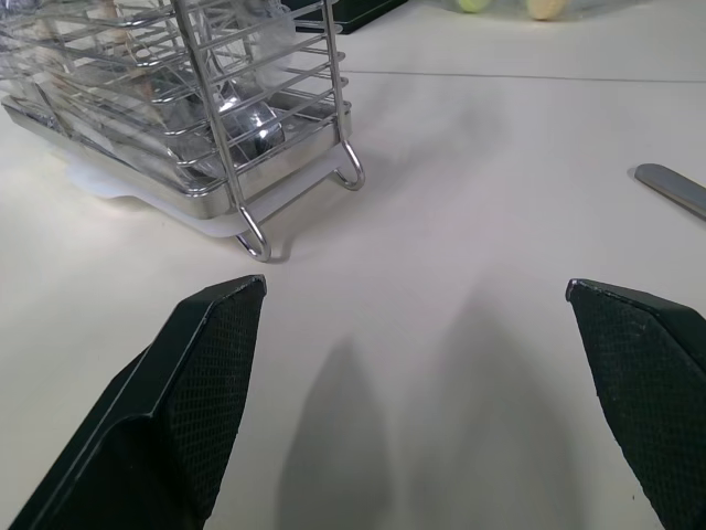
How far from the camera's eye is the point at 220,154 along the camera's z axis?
15.2 centimetres

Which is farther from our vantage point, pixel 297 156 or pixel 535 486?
pixel 297 156

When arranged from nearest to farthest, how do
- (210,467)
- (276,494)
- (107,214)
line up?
1. (210,467)
2. (276,494)
3. (107,214)

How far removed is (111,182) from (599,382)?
8.64 inches

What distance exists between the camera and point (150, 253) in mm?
179

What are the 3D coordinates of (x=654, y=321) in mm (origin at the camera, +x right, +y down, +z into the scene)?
(50, 9, 71)

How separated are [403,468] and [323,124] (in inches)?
5.64

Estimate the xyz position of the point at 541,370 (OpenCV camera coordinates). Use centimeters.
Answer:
(5.1, 2.8, 11.5)

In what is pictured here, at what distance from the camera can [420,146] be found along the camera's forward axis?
0.22 metres

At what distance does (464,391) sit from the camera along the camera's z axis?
11.5 cm

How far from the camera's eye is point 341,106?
0.19 m

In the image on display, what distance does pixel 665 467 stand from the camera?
6.8 centimetres

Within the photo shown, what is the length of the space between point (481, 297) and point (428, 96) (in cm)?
16.5

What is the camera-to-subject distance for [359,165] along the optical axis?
20.1cm

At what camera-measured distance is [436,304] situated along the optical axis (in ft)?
0.46

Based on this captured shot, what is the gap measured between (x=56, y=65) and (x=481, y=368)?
0.20 m

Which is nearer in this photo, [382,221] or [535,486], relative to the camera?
[535,486]

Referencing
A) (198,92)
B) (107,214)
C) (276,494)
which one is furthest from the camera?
(107,214)

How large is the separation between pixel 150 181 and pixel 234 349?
0.398ft

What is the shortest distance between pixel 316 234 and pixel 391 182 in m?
0.05

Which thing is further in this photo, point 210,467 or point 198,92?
point 198,92

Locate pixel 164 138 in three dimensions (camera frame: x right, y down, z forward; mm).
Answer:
(-64, -45, 151)

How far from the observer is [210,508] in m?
0.07
